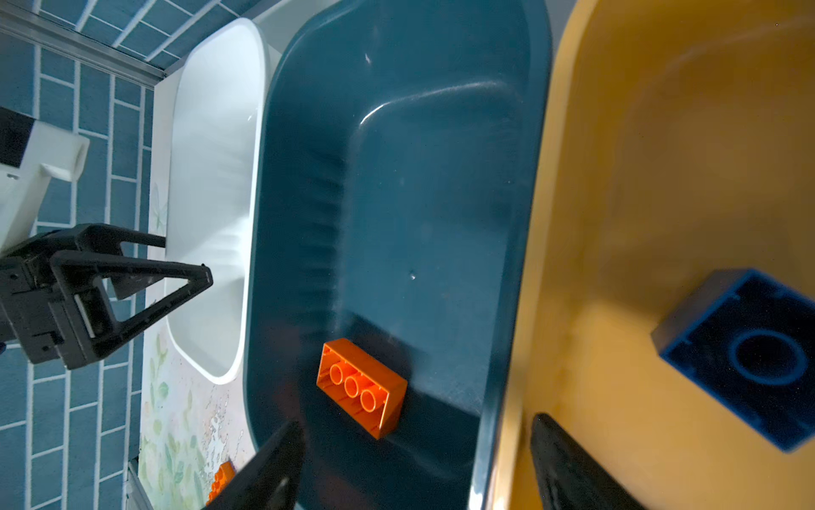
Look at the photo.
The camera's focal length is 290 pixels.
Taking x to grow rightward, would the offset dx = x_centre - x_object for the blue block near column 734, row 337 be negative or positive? negative
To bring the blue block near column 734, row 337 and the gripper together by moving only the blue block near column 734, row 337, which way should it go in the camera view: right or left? left
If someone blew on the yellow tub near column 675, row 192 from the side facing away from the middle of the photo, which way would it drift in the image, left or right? left
